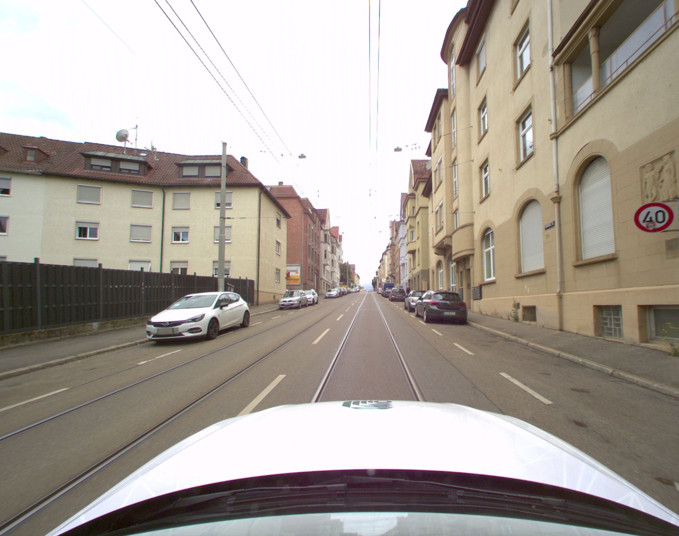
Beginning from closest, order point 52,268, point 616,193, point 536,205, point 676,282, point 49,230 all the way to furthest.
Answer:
point 676,282 → point 616,193 → point 52,268 → point 536,205 → point 49,230

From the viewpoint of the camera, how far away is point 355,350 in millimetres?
7301

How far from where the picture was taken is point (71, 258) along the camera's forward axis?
80.4ft

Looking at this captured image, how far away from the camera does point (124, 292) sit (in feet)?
39.1

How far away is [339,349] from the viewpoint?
751 cm

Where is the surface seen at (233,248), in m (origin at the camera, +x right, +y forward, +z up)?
(-8.36, 25.28, 1.53)

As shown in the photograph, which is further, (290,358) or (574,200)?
(574,200)

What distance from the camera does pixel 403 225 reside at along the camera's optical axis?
164ft

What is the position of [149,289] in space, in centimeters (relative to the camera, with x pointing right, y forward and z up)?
(-783, 1329, -91)

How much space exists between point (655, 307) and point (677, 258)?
1.23 meters

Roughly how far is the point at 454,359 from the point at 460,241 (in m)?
12.8

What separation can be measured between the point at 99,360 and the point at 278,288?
2321 cm

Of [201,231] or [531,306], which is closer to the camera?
[531,306]

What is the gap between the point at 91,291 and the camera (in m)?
10.7

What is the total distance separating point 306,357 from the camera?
6.70m

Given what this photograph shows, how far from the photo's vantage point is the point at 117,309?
11474 millimetres

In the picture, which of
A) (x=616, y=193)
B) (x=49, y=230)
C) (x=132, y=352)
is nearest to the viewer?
(x=616, y=193)

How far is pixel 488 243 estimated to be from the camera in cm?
1579

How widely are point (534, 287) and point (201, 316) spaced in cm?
1111

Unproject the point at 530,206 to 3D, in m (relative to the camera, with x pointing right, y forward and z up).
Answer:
(7.38, 11.16, 2.33)

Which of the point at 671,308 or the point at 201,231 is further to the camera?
the point at 201,231

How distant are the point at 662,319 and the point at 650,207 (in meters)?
2.29

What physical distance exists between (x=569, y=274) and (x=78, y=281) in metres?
15.2
